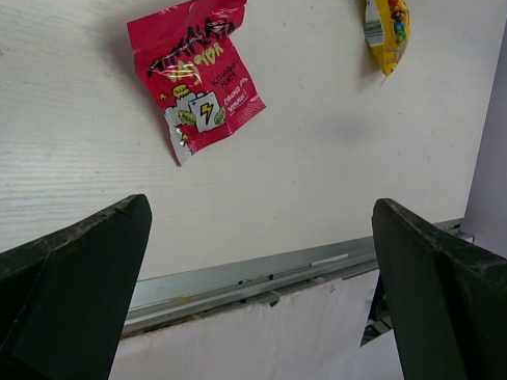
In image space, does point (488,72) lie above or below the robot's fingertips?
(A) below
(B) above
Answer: (B) above
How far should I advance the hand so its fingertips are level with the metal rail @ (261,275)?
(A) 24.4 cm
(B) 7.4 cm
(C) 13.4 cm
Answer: (B) 7.4 cm
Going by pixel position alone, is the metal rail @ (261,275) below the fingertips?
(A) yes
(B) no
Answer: (A) yes
